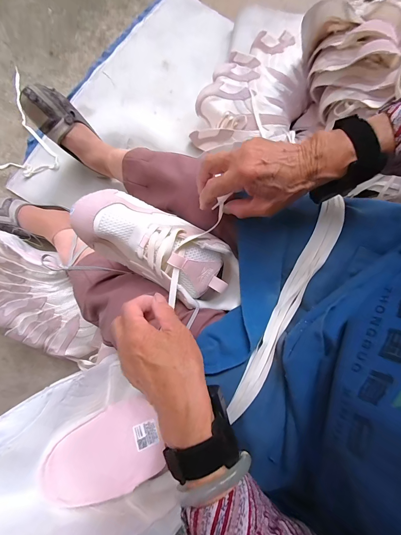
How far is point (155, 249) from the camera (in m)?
0.336
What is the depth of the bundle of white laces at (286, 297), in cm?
35.3
